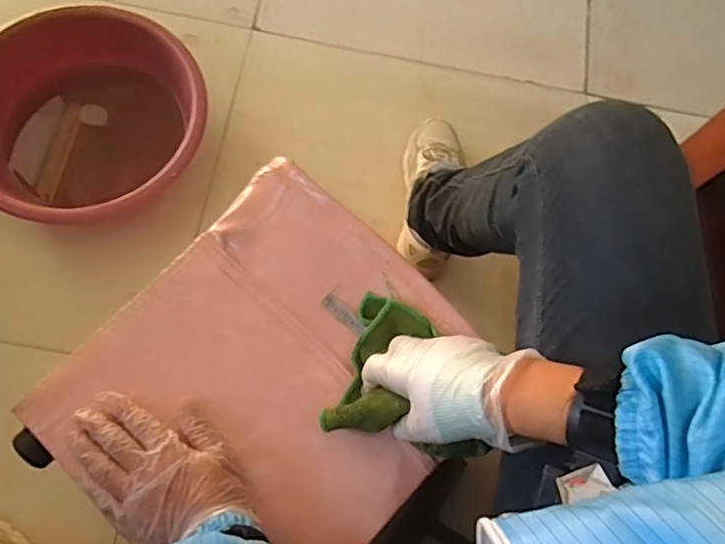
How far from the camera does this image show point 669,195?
424 millimetres

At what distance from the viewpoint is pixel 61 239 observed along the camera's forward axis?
902 millimetres

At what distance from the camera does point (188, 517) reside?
0.442m

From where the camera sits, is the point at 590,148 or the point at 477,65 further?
the point at 477,65

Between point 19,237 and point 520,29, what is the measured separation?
928 millimetres

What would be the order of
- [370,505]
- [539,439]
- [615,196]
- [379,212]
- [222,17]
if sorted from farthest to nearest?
[222,17] → [379,212] → [370,505] → [615,196] → [539,439]

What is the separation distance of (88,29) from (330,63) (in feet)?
1.298

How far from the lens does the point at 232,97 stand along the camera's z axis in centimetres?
99.8

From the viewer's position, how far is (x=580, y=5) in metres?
1.107

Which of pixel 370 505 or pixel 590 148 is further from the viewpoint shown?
pixel 370 505

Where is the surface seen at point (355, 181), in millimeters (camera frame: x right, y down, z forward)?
(-12, -151, 964)

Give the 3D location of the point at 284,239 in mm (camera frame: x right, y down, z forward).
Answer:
(-73, -31, 544)

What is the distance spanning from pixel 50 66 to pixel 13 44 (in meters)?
0.053

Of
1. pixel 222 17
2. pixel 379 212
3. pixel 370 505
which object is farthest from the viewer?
pixel 222 17

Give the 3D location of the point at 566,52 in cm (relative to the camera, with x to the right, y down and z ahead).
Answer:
(37.3, -40.2, 106.5)

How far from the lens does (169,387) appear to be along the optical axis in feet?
1.674

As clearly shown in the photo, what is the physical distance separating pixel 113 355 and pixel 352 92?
2.183 feet

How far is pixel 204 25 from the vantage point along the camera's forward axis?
102.8cm

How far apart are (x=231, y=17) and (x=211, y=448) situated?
835 mm

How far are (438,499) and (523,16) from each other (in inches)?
33.67

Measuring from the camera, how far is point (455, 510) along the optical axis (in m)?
0.714

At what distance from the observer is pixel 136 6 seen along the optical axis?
1.036m

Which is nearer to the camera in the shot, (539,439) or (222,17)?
(539,439)
